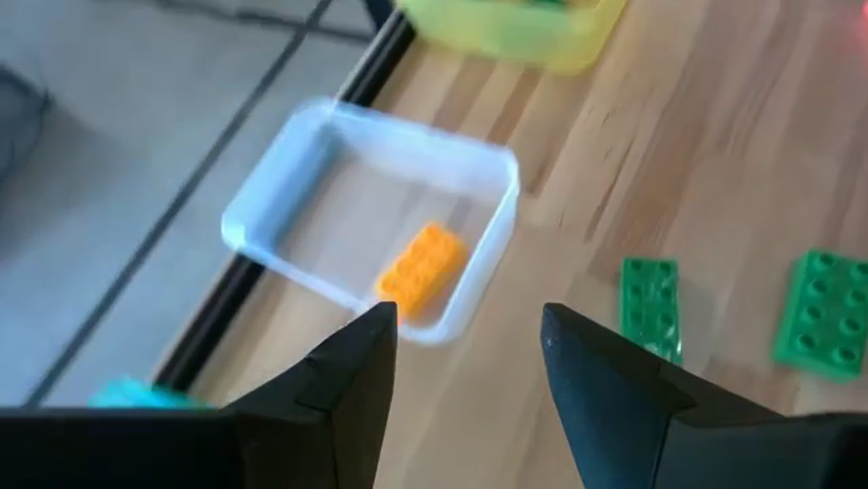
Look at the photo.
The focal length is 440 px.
[request] Left/right offset of the orange-yellow block at pixel column 422, row 266 with respect to the end effector, in meters? Format: JSON Use signs: + is right.
[reply] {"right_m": -0.021}
[request] What distance along the pointing axis separates the jaws from the orange-yellow block at pixel column 422, row 266, in meters? Format: JSON
[reply] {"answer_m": 0.183}
